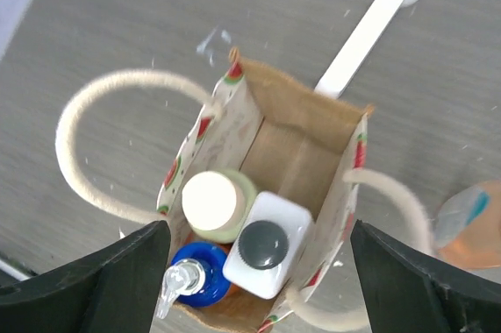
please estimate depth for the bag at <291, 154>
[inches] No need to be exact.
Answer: Roughly 17 inches from the viewpoint.
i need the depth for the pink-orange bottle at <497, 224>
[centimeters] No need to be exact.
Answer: 24 centimeters, roughly.
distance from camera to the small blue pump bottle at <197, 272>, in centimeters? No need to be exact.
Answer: The camera is 27 centimeters from the small blue pump bottle at <197, 272>.
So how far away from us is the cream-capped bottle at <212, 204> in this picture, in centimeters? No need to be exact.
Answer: That's 28 centimeters.
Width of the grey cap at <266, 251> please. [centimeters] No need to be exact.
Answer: I'd say 3 centimeters.
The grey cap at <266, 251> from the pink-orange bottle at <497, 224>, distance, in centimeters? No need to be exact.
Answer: I'd say 17 centimeters.
